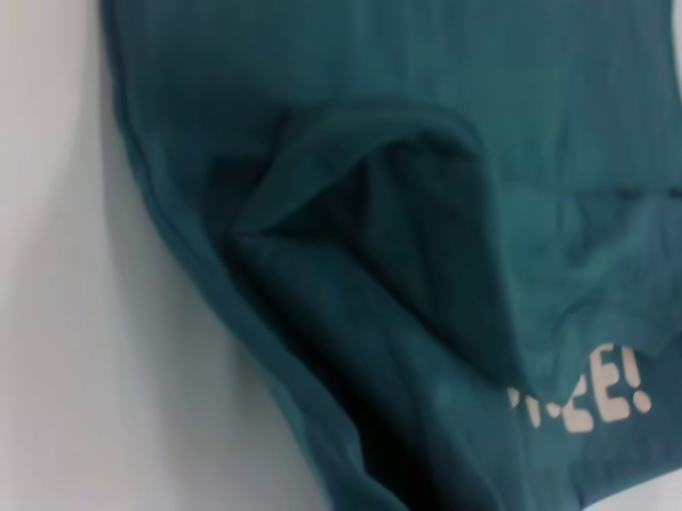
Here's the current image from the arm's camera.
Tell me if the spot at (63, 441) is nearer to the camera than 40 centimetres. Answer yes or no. yes
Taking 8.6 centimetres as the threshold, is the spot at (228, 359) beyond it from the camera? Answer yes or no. yes
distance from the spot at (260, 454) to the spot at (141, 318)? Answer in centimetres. 6.2 centimetres
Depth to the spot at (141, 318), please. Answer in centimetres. 19.0 centimetres
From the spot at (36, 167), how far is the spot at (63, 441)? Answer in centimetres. 7.3 centimetres
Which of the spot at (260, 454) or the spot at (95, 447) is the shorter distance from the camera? the spot at (95, 447)
